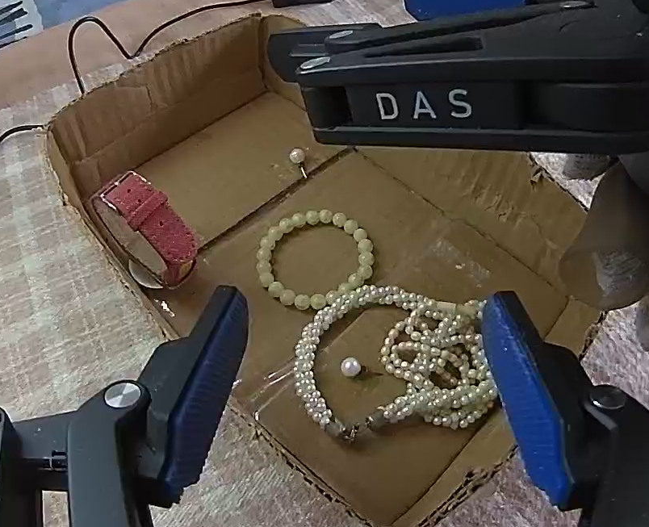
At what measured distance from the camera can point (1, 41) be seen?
0.398 meters

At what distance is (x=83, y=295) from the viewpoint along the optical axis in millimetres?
243

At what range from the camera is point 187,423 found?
0.082 meters

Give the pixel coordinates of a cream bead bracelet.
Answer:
[315, 257]

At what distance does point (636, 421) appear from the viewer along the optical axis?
0.223 feet

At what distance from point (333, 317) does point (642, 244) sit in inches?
5.84

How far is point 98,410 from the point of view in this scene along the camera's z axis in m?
0.079

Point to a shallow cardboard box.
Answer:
[101,131]

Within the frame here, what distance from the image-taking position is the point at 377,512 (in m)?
0.191

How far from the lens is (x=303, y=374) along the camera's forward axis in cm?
21.4

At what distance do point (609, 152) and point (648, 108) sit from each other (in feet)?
0.037

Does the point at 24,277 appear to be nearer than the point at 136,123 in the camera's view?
Yes

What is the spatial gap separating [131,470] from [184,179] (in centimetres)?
23.5

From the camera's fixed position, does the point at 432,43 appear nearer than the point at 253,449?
Yes

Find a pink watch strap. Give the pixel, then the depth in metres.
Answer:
[153,228], 0.201 metres

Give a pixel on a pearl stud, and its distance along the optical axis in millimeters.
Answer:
(296,156), 290 millimeters

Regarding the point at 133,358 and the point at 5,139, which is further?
the point at 5,139

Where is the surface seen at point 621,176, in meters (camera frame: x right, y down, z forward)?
(0.081, -0.021, 0.118)

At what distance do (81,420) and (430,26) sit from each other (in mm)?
109

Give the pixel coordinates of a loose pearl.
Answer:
(353,367)

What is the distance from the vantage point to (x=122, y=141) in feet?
0.891

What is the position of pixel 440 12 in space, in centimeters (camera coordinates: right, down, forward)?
(4.8, -10.3, 18.2)
